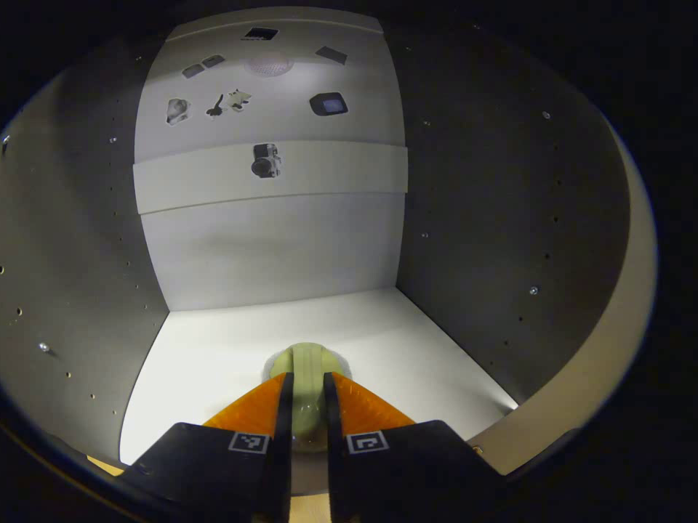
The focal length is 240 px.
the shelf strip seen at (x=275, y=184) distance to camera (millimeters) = 253
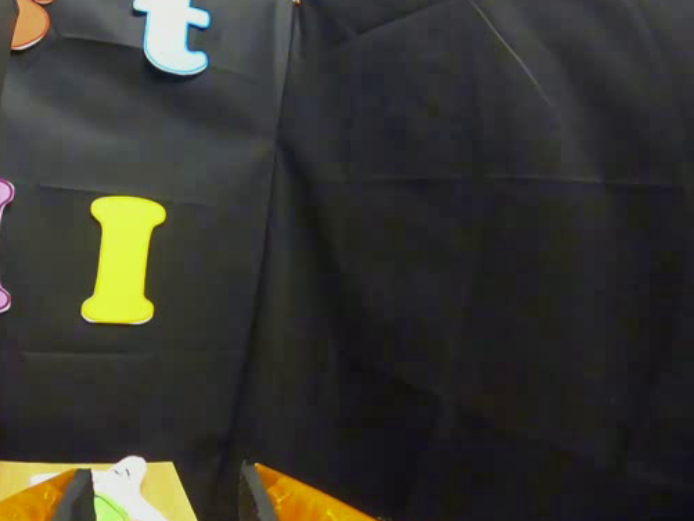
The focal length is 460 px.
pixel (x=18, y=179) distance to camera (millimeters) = 632
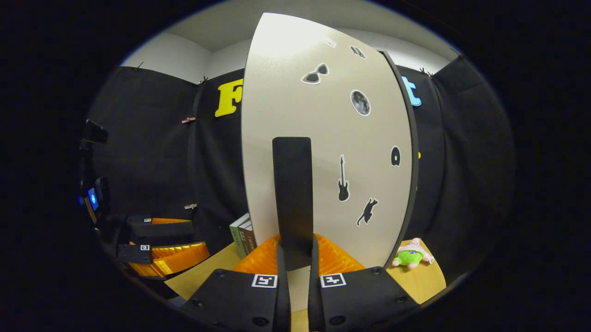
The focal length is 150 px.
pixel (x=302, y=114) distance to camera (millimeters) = 137
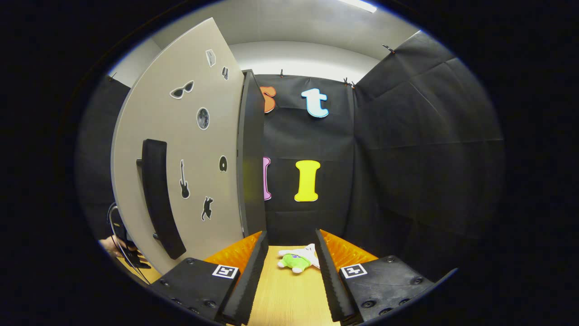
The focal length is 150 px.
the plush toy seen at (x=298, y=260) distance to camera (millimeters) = 450
